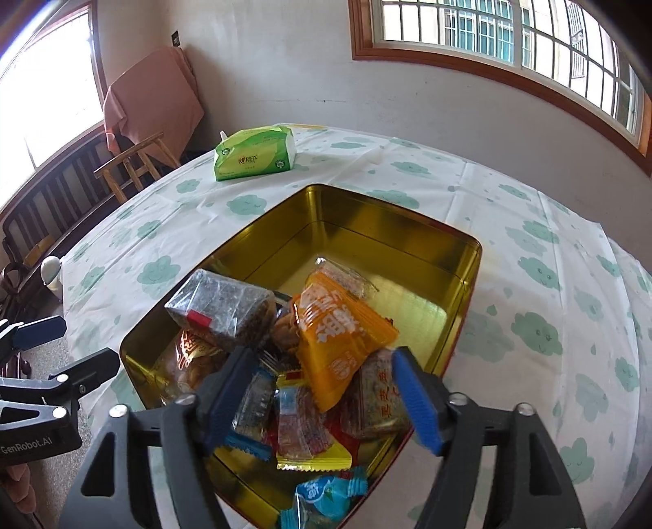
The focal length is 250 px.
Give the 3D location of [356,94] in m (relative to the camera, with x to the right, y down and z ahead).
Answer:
(0.176, -0.943, 0.994)

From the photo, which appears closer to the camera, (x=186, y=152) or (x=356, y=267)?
(x=356, y=267)

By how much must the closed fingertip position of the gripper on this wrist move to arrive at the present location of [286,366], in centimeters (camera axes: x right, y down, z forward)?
(-2.2, 1.4, 1.3)

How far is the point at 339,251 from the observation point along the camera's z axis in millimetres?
245

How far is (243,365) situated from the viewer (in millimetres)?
95

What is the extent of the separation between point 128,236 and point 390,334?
408mm

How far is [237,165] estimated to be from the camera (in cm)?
36.3

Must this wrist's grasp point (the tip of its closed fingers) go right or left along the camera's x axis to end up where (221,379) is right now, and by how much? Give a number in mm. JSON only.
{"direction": "left", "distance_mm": 38}

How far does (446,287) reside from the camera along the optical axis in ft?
0.677

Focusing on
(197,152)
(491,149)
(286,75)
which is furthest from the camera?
(197,152)

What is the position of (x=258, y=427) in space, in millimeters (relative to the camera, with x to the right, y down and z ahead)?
(-35, 82, 119)

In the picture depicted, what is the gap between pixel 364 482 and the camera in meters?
0.089

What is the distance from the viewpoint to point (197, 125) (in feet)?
5.501

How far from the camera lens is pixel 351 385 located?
124mm

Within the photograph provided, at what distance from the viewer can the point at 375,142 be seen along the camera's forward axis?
1.507 feet

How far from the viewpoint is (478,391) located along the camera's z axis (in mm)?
143

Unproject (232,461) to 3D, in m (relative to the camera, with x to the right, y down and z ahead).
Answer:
(-0.058, 0.117, 0.124)

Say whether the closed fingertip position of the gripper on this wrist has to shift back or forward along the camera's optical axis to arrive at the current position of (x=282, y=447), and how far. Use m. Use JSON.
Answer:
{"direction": "back", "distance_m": 0.026}

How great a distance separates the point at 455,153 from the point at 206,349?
119.9cm

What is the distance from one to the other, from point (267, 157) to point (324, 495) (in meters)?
0.411

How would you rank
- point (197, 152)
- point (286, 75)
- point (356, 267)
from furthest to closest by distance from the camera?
1. point (197, 152)
2. point (286, 75)
3. point (356, 267)

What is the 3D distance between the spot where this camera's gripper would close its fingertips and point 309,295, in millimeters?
31

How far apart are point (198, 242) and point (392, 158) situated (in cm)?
34.7

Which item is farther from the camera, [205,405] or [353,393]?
[353,393]

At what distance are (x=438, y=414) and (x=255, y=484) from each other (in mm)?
126

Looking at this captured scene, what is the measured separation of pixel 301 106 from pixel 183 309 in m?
1.512

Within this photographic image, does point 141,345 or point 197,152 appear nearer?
point 141,345
